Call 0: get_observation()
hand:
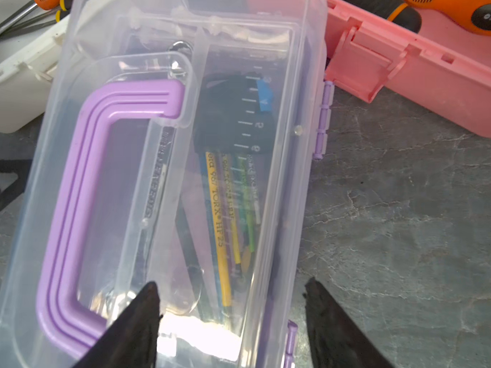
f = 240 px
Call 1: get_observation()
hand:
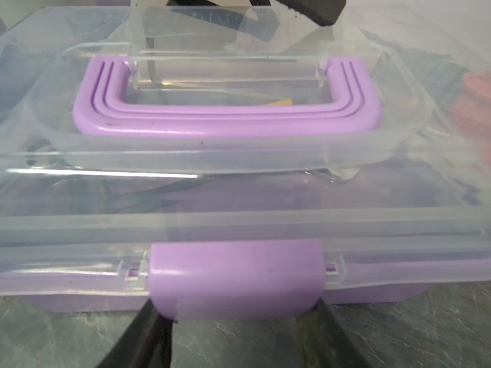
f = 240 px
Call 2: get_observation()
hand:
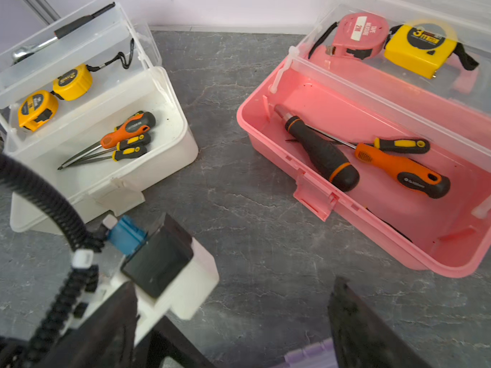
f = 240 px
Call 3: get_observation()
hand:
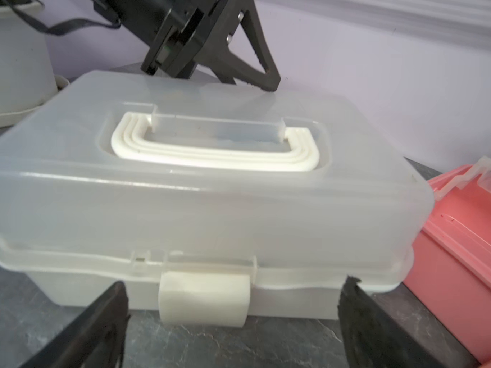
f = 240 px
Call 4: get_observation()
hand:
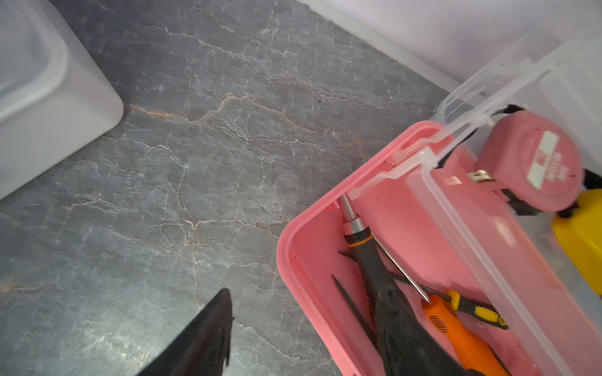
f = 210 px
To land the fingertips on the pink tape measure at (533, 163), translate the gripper 15.0 centimetres to the right, 3.8 centimetres up and 6.6 centimetres forward.
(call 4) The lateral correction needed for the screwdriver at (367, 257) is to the right.
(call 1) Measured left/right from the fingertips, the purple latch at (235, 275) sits 0.1 centimetres to the right.
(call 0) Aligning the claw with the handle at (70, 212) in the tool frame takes 7.9 centimetres to the left and 1.4 centimetres up.
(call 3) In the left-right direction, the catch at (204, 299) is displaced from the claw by 1.6 centimetres to the left.
